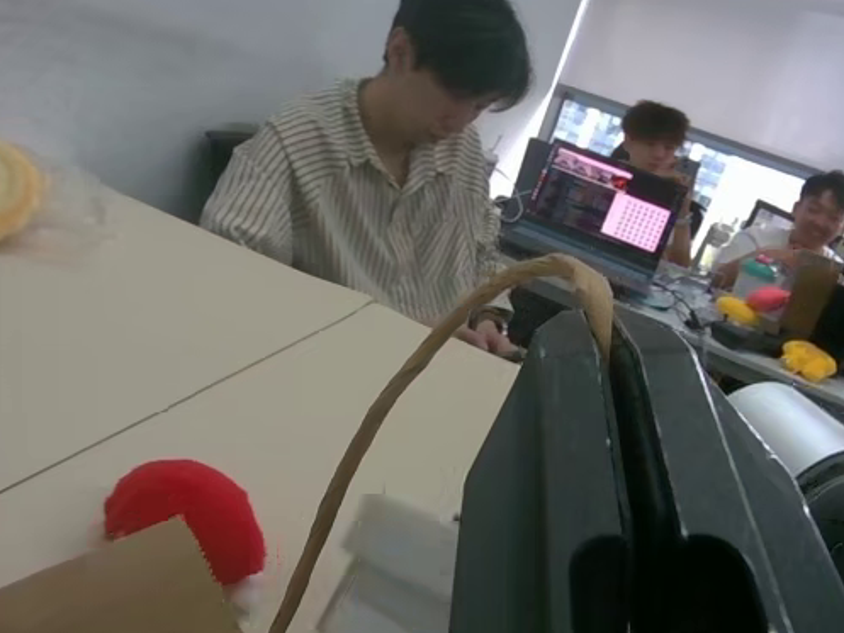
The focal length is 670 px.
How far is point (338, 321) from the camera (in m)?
0.681
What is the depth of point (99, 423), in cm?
40.2
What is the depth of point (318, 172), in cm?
96.7
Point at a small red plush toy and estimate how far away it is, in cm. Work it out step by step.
Location: (160, 489)
Edges: (116, 485), (264, 545)
Apparent size = sqrt((264 - 116)^2 + (545 - 485)^2) = 160 px
True size ≈ 7.3 cm
Distance = focal length * true size / apparent size = 670 * 7.3 / 160 = 30.6 cm
